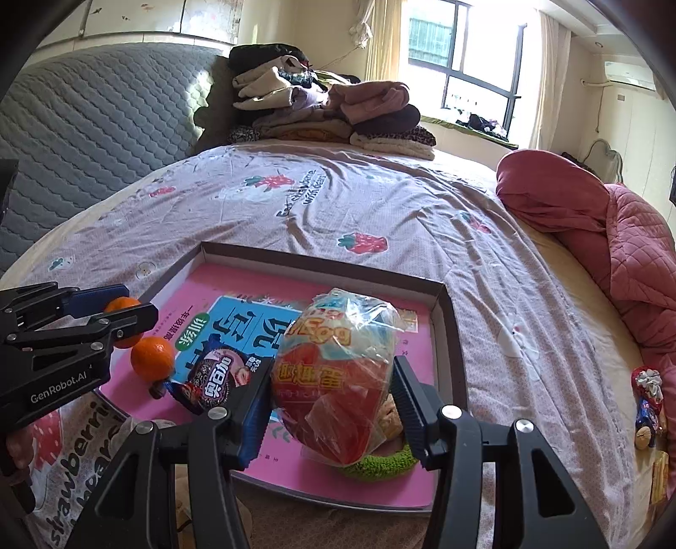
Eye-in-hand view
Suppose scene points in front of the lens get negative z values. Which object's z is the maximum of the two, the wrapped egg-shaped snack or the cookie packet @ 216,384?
The wrapped egg-shaped snack
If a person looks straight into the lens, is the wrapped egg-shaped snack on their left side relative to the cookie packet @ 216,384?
Yes
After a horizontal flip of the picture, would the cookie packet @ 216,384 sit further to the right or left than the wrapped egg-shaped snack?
Right
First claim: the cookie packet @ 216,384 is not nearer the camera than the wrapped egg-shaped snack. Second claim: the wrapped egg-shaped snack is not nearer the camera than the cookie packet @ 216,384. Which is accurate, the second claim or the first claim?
The first claim
